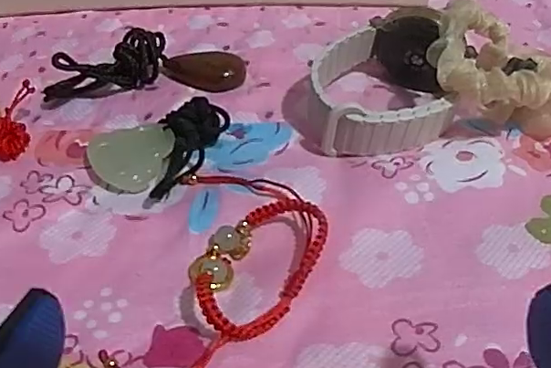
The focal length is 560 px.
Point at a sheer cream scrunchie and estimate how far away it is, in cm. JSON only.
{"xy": [521, 87], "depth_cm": 21.8}
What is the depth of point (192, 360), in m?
0.148
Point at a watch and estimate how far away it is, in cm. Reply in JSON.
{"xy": [394, 41], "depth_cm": 24.6}
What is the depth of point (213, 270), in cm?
17.3
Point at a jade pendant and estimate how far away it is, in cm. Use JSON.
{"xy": [131, 156], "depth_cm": 21.2}
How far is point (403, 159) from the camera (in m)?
0.217
